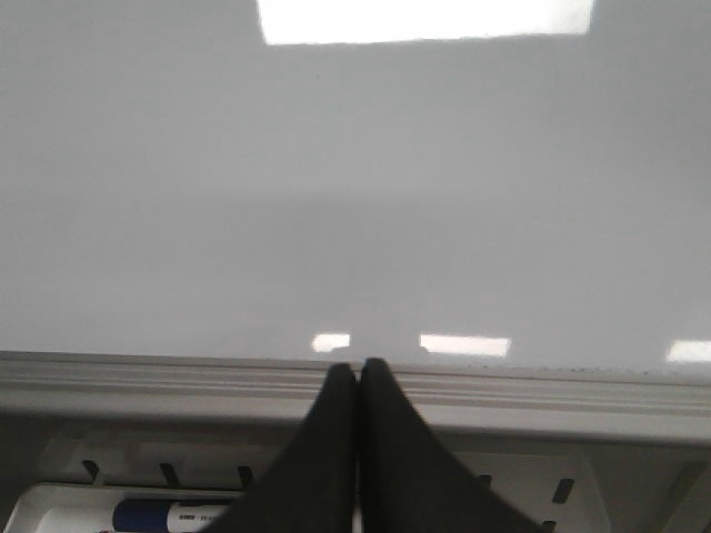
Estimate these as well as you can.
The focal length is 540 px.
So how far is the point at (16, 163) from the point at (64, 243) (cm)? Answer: 3.2
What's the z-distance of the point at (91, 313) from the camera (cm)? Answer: 18.2
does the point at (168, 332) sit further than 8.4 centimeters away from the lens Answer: yes
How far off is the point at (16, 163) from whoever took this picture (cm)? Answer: 18.6
